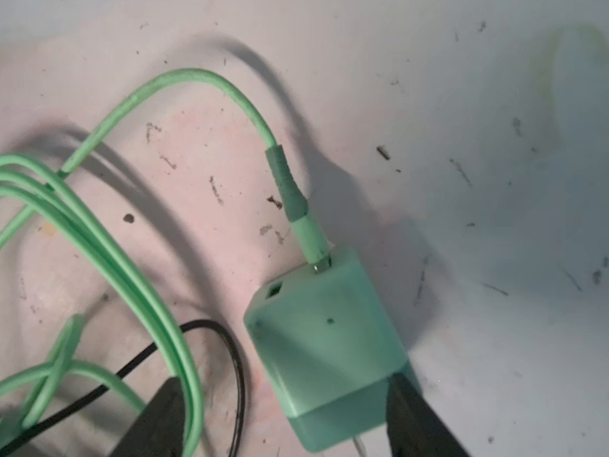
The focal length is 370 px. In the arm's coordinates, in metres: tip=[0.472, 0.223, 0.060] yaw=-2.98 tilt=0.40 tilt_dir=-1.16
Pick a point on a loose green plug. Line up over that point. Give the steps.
Loose green plug: at (325, 340)
Where the gripper would land: (280, 368)
Offset right in the picture ≈ 0.012 m
Offset up in the picture ≈ 0.008 m
Picture right, in the arm's axes = (cos(yaw), sin(yaw)) = (cos(-2.98), sin(-2.98)) = (-0.987, -0.161)
Picture up, in the arm's axes = (-sin(yaw), cos(yaw)) = (0.161, -0.987)
Move = offset right × picture right + offset up × picture up = 0.012 × (-0.987, -0.161) + 0.008 × (0.161, -0.987) = (-0.011, -0.010) m
Goal = tip + move = (0.472, 0.223) + (-0.011, -0.010) = (0.461, 0.213) m
Length of the move = √((-0.011)² + (-0.010)²) = 0.015 m
Lined up before the move (within 0.02 m)? 0.015 < 0.02, so yes
